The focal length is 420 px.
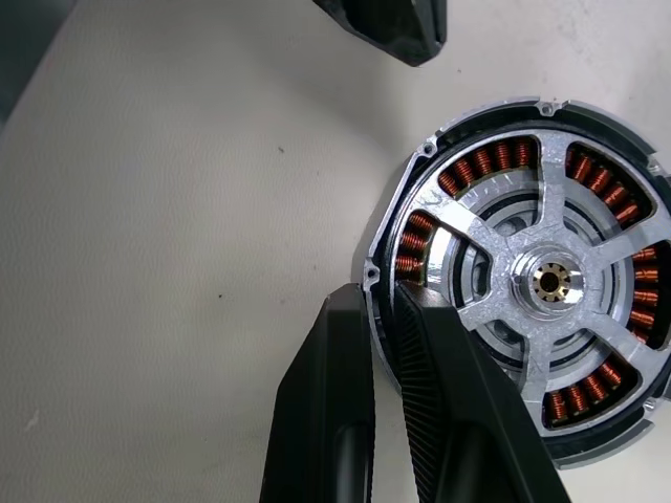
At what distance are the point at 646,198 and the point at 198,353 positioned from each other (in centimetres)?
13.1

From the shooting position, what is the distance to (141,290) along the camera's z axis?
0.353ft

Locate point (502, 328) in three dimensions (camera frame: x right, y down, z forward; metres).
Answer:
(0.047, 0.021, 0.114)

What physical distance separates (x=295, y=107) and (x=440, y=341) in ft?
0.28

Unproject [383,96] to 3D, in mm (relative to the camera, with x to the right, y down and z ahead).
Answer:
(16, -48, 129)

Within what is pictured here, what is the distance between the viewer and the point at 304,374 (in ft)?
0.21

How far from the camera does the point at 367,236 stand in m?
0.13

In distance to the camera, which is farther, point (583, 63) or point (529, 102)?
point (583, 63)

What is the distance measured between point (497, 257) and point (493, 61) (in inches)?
3.05

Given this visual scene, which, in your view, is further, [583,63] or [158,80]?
[583,63]

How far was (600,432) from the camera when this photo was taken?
0.11 meters

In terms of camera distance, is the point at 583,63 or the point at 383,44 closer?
the point at 383,44

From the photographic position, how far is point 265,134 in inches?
4.75

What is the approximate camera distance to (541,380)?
0.351 ft

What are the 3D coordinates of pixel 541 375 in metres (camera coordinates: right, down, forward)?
(0.055, 0.032, 0.107)

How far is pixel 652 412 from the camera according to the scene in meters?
0.11

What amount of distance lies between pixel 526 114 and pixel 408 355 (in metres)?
0.08

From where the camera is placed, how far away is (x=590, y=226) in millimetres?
116

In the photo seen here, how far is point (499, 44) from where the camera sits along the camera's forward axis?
5.61 inches

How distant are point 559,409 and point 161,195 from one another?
0.12 metres
